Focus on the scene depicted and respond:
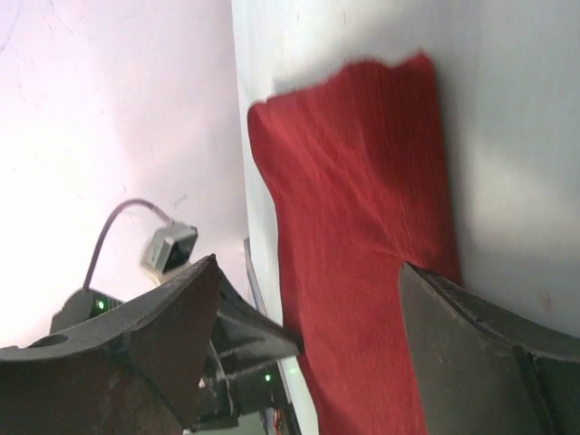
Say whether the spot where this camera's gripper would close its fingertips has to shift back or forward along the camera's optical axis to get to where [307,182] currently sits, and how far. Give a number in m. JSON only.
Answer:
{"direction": "forward", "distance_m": 0.114}

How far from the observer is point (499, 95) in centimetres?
9.4

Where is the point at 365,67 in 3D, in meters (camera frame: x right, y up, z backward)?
(0.029, 0.056, -0.145)

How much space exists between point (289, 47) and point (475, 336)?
0.245m

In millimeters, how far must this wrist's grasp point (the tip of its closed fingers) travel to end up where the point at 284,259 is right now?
215

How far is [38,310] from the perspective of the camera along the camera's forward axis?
812 mm

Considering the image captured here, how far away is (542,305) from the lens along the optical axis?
91 millimetres

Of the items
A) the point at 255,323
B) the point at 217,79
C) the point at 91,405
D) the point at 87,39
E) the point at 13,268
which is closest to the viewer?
the point at 91,405

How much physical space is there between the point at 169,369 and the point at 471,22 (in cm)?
11.8

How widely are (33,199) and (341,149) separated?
2.175 feet

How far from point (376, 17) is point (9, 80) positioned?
0.606 metres

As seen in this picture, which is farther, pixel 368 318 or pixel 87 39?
pixel 87 39

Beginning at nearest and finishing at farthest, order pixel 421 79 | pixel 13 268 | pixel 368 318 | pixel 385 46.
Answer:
pixel 421 79, pixel 385 46, pixel 368 318, pixel 13 268

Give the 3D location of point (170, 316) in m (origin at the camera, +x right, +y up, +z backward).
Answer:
(-0.029, -0.024, -0.097)

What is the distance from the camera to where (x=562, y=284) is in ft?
0.277

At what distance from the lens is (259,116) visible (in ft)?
1.014

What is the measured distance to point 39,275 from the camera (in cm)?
76.3

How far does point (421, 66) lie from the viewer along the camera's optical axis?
12.1cm

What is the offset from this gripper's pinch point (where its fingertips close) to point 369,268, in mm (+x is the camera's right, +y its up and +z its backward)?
(32, -9, -45)

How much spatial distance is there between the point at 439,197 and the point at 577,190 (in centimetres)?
5.0

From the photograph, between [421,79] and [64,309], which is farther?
[64,309]

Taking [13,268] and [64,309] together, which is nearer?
[64,309]

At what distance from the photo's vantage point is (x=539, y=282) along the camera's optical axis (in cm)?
9.0

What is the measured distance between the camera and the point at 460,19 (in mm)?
103

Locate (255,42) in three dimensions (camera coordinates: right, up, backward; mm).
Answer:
(-34, 173, -387)

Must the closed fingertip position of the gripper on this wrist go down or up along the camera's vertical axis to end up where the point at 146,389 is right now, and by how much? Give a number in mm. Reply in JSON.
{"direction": "down", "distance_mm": 19}

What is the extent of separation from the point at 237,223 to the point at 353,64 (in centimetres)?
68.6
